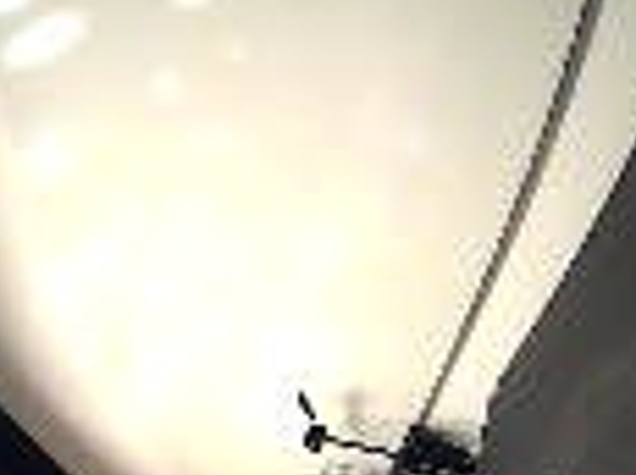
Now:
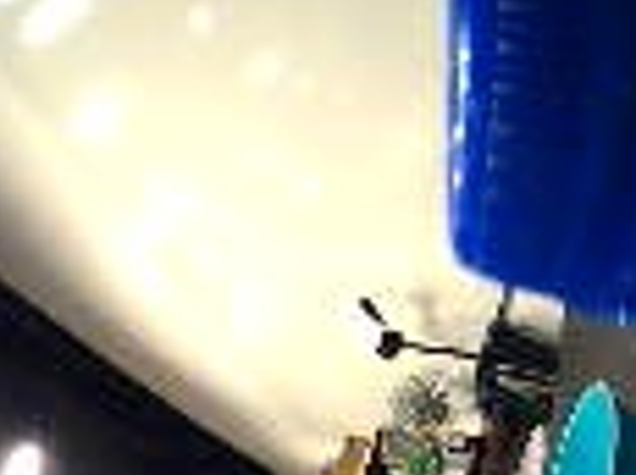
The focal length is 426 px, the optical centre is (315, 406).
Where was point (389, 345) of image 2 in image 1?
[316, 438]
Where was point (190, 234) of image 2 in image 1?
[136, 303]
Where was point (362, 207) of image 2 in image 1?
[315, 310]
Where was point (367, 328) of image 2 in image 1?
[298, 421]
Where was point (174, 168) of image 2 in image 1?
[140, 237]
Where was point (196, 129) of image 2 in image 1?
[176, 207]
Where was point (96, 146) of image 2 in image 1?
[66, 196]
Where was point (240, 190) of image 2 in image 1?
[202, 272]
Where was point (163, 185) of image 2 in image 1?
[123, 250]
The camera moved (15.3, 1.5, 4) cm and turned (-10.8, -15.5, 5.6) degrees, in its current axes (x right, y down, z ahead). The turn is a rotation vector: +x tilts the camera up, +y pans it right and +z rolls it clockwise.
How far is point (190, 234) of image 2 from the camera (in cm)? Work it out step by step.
Same point in image 1: (136, 303)
Lens distortion: too large to triangulate
Depth ≈ 139.8 cm
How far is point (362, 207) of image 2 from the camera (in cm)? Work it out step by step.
Same point in image 1: (315, 310)
Lens distortion: too large to triangulate
Depth ≈ 104.6 cm
